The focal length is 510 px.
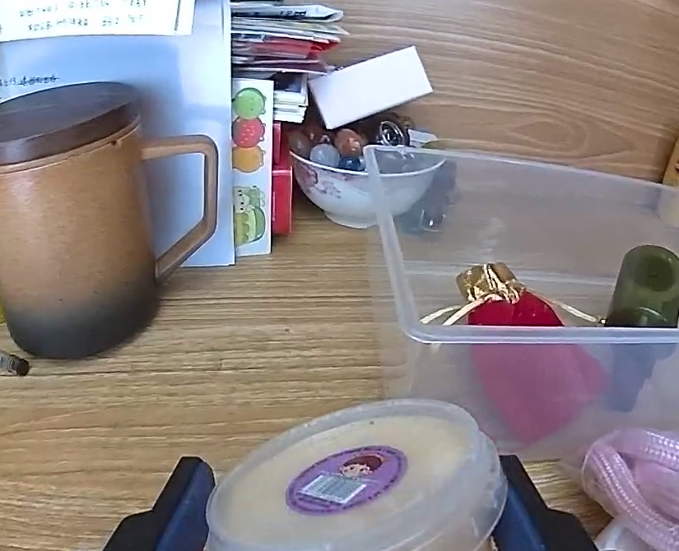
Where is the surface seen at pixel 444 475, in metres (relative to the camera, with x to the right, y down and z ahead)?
(0.020, 0.037, 0.088)

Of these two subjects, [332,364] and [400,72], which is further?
[400,72]

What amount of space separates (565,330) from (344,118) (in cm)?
20.6

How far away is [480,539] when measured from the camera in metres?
0.082

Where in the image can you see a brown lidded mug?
(63, 233)

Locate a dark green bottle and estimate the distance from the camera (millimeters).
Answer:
(648, 290), 228 millimeters

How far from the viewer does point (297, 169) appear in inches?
12.55

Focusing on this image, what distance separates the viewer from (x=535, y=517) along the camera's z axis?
0.083 m

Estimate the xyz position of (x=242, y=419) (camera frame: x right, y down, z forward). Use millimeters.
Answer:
(-41, 59, 201)

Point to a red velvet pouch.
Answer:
(516, 315)

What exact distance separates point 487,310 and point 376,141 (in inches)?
5.43

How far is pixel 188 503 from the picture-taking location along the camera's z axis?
3.65 inches

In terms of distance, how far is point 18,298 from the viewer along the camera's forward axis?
19.5cm

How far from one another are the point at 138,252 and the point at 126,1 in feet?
0.375

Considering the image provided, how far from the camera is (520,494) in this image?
0.091 m

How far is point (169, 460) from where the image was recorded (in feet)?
0.591

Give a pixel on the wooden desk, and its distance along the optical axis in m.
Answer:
[186, 397], 0.209 m

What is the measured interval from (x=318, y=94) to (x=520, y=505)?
26.8 centimetres

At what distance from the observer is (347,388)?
0.220m

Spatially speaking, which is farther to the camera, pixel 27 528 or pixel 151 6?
pixel 151 6

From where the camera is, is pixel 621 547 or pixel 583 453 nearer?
pixel 621 547

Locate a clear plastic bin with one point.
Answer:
[558,340]
